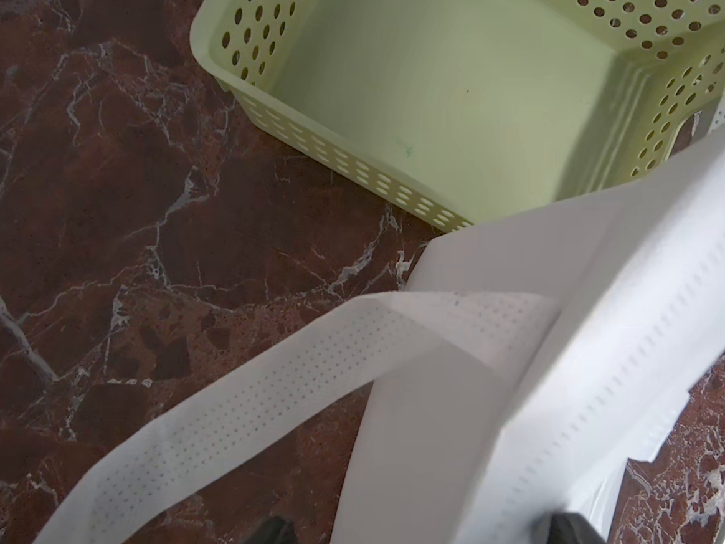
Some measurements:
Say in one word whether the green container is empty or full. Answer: Empty
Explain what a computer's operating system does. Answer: It manages the computer's hardware and lets other programs run on it.
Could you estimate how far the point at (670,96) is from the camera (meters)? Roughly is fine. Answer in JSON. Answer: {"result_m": 0.30}
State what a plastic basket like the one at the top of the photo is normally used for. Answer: It is normally used for storing and organizing small household items.
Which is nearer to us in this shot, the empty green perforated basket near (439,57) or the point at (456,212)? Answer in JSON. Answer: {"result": "point at (456,212)"}
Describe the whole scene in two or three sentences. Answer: A light green plastic container with rows of holes in its sides sits on a dark reddish-brown marbled surface with pale veins. In front of it is a white fabric-like item with a long strap marked by small dots, and it overlaps part of the container. Dark gripper tips are just visible along the bottom edge.
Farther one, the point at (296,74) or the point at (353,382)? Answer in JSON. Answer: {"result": "point at (296,74)"}
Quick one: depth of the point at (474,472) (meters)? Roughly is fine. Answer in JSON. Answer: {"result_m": 0.07}
